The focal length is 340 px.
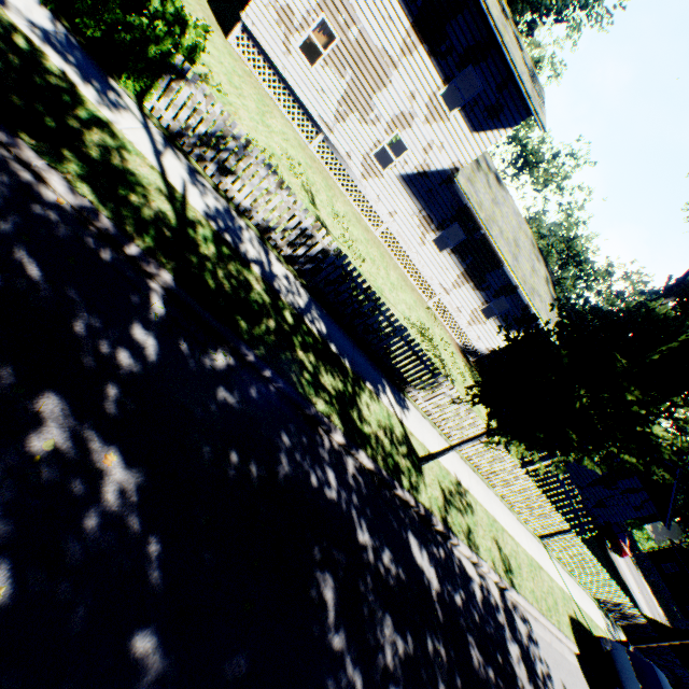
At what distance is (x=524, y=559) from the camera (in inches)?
435

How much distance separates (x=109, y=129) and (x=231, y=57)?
36.7 ft

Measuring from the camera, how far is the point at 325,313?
28.1 feet

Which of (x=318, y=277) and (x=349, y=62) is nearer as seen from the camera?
(x=318, y=277)

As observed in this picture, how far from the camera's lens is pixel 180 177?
6.57m

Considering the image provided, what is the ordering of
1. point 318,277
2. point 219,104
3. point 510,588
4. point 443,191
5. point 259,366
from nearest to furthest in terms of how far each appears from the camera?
1. point 259,366
2. point 219,104
3. point 318,277
4. point 510,588
5. point 443,191

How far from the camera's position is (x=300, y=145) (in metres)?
15.2

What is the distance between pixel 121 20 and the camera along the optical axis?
6012 millimetres

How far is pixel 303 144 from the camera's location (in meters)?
15.6

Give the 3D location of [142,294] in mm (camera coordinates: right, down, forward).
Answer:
(-2747, -681, 4688)

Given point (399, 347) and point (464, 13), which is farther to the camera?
point (464, 13)

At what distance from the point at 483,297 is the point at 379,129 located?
10060 mm

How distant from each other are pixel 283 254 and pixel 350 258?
4813mm

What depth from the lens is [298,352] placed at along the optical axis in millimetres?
6754

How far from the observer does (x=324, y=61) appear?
1420 centimetres

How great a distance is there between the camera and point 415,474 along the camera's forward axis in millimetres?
8047

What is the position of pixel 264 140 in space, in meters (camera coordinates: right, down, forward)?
(-2.73, -6.94, 11.72)

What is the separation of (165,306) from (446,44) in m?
15.6

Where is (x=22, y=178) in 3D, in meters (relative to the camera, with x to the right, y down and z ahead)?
(-3.89, -2.00, 4.15)

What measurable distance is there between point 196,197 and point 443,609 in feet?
30.0

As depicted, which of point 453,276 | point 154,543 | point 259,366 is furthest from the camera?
point 453,276

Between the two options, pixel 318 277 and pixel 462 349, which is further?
pixel 462 349

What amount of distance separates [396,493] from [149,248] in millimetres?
6362
